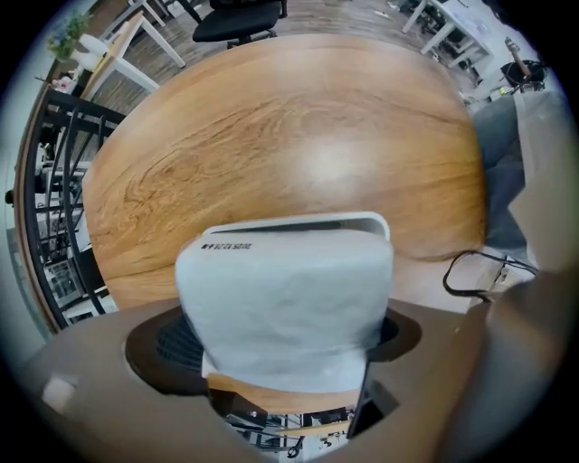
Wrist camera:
**Question:** If I'm looking through this camera, how far away is point (242, 135), in mm?
**Answer:** 130

**Question:** I'd like the distance from the camera to the packet at pixel (284, 297). [mm]
**Answer:** 61

**Question:** For this image, is point (299, 166) less than 55 millimeters away from the camera? Write 1 for yes and 0 for no.
**Answer:** 0

**Question:** How far off is point (233, 322) from whoever took this picture, in mm?
**Answer:** 63

**Question:** How far from the packet at pixel (284, 297) is point (310, 246), in mm?
**Answer:** 28

**Question:** Need depth of point (310, 246) from the camera. [mm]
**Answer:** 68

**Question:** please estimate depth for point (378, 174)
[mm]
**Answer:** 134

**Question:** Is point (362, 327) nearer than 160 millimeters to the camera or not? Write 1 for yes and 0 for no.
**Answer:** 1

